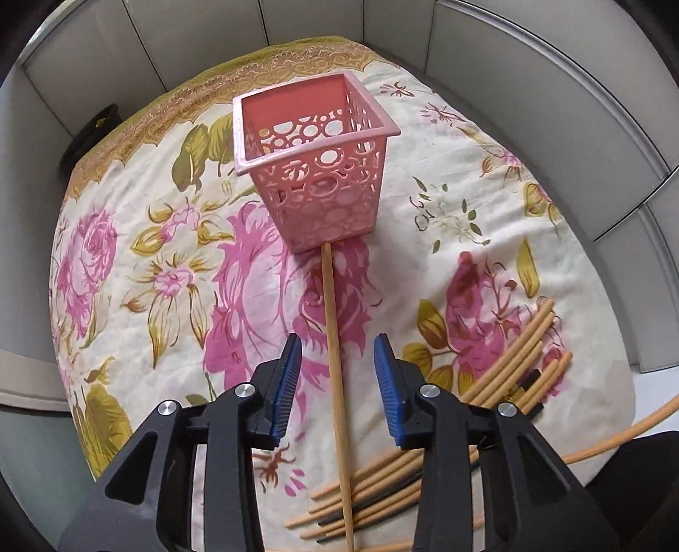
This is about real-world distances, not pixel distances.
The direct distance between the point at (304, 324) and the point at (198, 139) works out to 261 mm.
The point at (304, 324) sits 178 mm from the camera.
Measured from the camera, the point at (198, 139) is 253 mm away.
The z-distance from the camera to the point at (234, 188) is 223 mm.
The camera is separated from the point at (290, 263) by 195 mm.
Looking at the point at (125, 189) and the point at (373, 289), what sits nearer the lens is the point at (373, 289).
